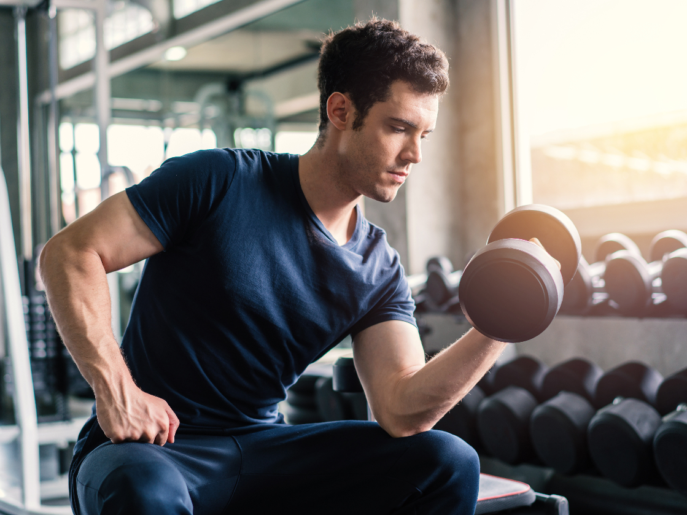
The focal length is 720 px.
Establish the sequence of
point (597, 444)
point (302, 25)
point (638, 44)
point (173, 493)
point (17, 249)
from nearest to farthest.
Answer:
point (173, 493) → point (597, 444) → point (638, 44) → point (302, 25) → point (17, 249)

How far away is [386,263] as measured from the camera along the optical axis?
1.51 m

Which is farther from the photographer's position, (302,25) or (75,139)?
(75,139)

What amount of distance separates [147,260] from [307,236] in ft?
1.02

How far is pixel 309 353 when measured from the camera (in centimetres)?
144

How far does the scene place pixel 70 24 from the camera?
6160 mm

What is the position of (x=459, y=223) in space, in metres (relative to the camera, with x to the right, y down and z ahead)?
(0.61, -0.18, 3.78)

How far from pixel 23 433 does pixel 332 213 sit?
154cm

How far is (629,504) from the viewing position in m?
2.64

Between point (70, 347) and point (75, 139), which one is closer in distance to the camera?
point (70, 347)

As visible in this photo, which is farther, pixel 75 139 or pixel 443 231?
pixel 75 139

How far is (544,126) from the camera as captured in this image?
345 cm

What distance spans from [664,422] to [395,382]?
115 cm

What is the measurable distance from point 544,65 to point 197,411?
271cm

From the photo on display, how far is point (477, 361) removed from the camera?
3.86ft

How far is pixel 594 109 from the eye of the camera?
3.19 metres

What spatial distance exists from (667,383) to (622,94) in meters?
1.37

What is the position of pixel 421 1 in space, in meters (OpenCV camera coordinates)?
(0.40, -1.31, 3.66)

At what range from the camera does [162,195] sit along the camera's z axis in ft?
4.12

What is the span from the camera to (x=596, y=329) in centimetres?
310

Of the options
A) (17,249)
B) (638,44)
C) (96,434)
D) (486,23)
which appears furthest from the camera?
(17,249)

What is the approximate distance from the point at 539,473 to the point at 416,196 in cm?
148

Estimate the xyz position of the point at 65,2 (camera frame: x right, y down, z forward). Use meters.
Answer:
(-1.22, -1.12, 3.15)
